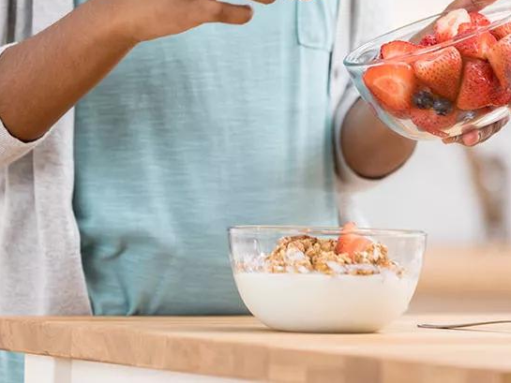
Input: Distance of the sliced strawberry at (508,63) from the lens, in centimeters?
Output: 143.8 cm
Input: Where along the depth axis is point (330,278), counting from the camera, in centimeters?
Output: 139.2 cm
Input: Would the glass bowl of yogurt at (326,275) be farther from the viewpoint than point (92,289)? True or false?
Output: false
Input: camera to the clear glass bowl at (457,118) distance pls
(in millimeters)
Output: 1465 mm
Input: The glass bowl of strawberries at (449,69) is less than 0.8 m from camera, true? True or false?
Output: false
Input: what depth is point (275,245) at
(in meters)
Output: 1.434 m
